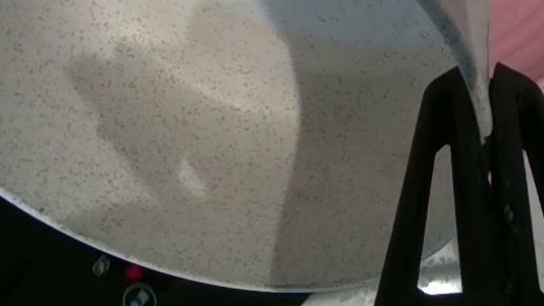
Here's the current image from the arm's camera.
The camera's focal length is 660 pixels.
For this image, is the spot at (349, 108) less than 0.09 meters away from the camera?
Nope
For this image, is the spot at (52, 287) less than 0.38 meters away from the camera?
Yep
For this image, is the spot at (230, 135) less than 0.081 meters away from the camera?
Nope
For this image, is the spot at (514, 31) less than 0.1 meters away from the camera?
Nope
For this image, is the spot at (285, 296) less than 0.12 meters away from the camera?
Nope
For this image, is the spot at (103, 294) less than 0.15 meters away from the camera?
Nope
